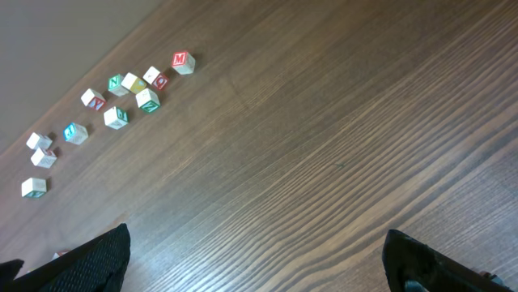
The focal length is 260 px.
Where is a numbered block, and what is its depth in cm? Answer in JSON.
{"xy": [184, 62], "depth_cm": 49.4}
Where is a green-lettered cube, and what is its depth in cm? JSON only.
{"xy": [116, 88], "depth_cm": 54.5}
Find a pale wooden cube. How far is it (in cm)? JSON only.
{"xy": [38, 141], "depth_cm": 57.5}
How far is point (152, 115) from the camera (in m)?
0.52
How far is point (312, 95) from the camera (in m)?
0.42
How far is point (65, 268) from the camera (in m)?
0.06
